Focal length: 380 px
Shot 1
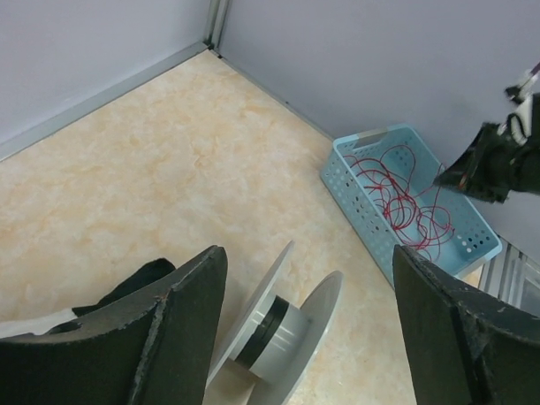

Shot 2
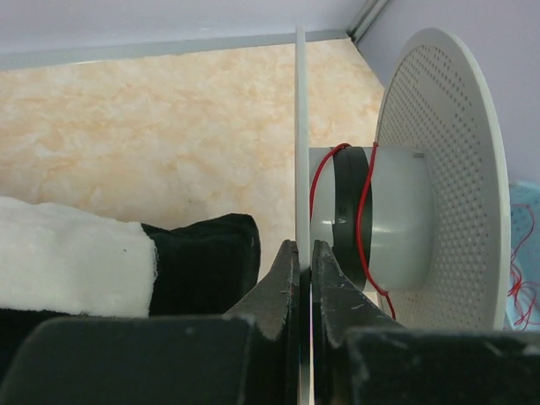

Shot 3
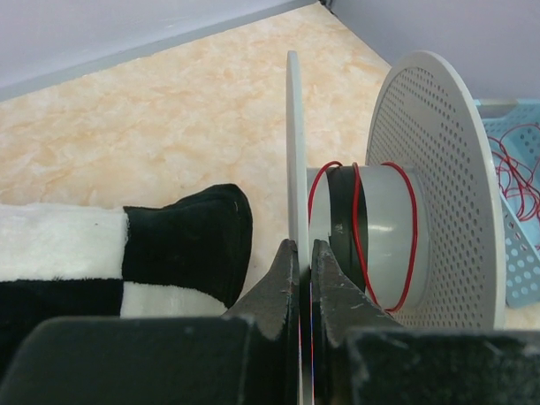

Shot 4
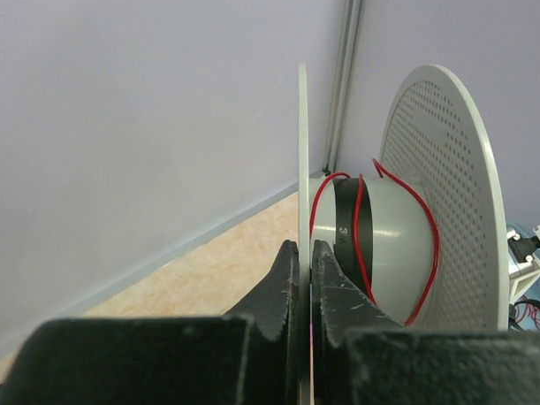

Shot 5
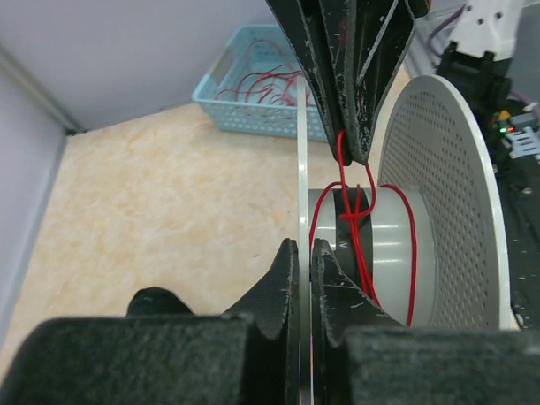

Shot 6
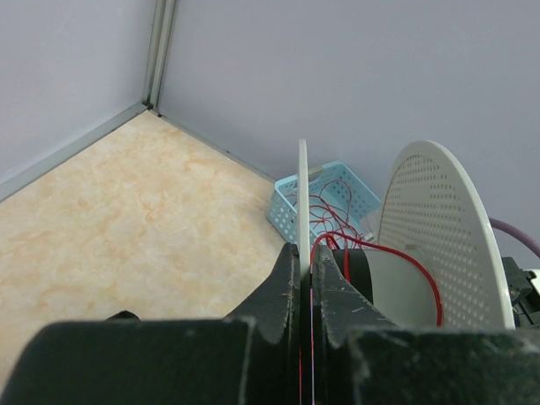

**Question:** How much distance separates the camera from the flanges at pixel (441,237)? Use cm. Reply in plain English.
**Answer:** Roughly 15.9 cm.

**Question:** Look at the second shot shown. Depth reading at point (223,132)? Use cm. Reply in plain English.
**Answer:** Point (223,132) sits about 49.9 cm away.

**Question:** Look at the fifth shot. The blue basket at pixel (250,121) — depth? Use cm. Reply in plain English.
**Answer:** 66.0 cm or so.

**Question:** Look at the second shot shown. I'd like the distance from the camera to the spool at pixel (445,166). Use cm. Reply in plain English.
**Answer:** 15.9 cm from the camera.

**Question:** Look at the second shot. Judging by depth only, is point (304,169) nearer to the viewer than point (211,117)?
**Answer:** Yes.

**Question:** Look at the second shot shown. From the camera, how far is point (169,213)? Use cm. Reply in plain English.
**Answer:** About 42.2 cm from the camera.

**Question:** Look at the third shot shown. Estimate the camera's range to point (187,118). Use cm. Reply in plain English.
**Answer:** 50.9 cm.

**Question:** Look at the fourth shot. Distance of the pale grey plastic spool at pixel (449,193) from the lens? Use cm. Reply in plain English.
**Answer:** I'd estimate 15.2 cm.

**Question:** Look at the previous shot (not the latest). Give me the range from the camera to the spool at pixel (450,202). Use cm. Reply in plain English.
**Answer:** Maybe 16.6 cm.

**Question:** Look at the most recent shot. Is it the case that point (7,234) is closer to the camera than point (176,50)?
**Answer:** Yes.

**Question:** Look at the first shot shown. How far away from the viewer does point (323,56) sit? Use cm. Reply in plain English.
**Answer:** Around 74.4 cm.

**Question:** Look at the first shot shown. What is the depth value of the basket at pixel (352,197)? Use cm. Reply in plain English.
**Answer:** Depth: 63.6 cm.

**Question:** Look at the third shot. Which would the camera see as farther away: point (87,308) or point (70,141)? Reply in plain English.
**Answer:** Point (70,141) is further.

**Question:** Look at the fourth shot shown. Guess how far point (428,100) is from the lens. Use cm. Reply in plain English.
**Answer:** It's about 17.2 cm away.

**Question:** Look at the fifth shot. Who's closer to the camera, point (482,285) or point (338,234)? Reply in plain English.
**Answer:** point (482,285)

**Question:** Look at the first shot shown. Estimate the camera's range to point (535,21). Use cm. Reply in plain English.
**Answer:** Estimated at 51.6 cm.

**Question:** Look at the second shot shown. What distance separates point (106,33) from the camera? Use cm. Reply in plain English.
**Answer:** 49.1 cm from the camera.

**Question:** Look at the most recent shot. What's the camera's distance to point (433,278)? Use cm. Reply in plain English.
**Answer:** Close to 16.5 cm.

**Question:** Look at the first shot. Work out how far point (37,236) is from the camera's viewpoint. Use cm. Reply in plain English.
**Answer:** Depth: 50.5 cm.

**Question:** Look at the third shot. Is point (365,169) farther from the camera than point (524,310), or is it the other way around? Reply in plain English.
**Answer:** The farther one is point (524,310).

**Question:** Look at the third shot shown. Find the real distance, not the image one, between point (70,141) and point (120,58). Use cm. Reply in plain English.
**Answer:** I'd say 15.4 cm.

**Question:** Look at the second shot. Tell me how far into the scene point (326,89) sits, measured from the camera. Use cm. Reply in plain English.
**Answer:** Maybe 62.6 cm.

